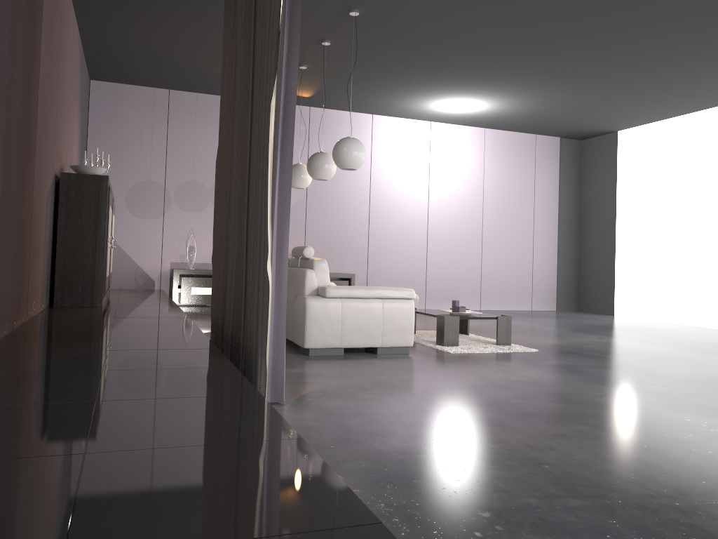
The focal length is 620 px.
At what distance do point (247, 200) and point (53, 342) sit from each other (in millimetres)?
1177

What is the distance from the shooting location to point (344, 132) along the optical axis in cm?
939

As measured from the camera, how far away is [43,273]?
4.57m

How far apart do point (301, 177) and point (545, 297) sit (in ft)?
18.0

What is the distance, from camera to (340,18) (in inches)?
229

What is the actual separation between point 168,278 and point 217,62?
3.03 m

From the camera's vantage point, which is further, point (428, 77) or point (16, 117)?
point (428, 77)

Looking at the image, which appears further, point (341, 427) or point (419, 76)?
point (419, 76)

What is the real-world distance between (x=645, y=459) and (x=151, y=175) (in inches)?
289

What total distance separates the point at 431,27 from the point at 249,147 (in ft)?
10.8

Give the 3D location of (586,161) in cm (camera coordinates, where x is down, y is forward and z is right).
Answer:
(-135, 1081, 396)

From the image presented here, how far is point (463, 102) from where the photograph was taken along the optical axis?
8.64 meters

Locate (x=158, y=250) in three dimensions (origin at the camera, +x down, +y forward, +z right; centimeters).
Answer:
(16, 842, -272)

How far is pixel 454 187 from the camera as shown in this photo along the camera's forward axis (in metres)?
10.0

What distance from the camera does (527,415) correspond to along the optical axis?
3.11 metres

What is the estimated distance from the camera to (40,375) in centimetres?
222

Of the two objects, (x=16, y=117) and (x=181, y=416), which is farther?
(x=16, y=117)

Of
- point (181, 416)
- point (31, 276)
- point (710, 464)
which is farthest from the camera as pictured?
point (31, 276)

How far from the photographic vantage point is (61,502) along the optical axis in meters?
1.10

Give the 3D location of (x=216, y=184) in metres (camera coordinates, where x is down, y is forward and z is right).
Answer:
(-0.39, 4.45, -1.02)

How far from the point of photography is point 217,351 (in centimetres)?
289

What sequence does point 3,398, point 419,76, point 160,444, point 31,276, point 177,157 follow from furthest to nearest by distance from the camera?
1. point 177,157
2. point 419,76
3. point 31,276
4. point 3,398
5. point 160,444

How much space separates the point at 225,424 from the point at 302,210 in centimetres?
756
